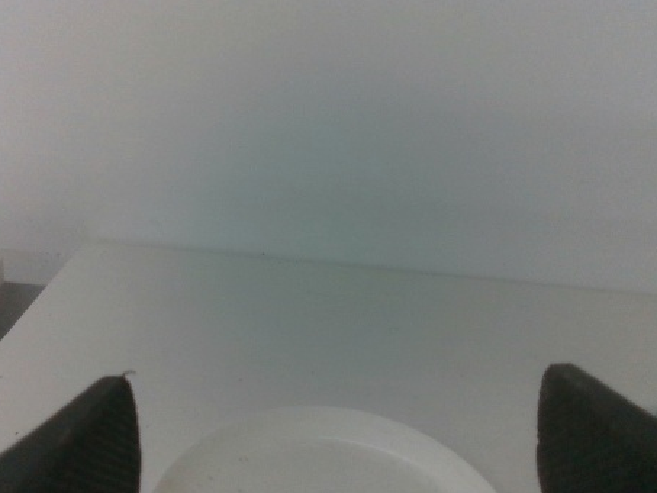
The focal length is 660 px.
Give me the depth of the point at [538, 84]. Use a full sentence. The point at [538, 84] lies at roughly 59.2 cm from the camera.
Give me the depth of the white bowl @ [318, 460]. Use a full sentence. The white bowl @ [318, 460] lies at roughly 39.7 cm from the camera.
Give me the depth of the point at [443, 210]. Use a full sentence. The point at [443, 210] lies at roughly 64.1 cm from the camera.
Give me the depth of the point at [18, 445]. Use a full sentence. The point at [18, 445] lies at roughly 9.1 cm from the camera.
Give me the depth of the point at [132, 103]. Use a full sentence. The point at [132, 103] lies at roughly 60.0 cm from the camera.
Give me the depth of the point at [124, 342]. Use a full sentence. The point at [124, 342] lies at roughly 49.2 cm from the camera.
